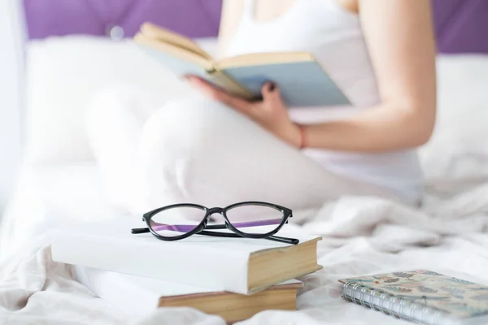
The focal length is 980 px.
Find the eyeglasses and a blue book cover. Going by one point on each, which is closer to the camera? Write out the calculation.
Eyeglasses: pixel (205, 221), depth ~ 86.9 cm
Blue book cover: pixel (246, 70), depth ~ 113.8 cm
Depths: 86.9 < 113.8
Closer: eyeglasses
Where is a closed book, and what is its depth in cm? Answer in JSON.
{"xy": [187, 256], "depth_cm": 84.0}
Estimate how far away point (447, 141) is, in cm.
169.2
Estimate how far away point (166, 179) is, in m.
1.160
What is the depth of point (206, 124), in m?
1.156
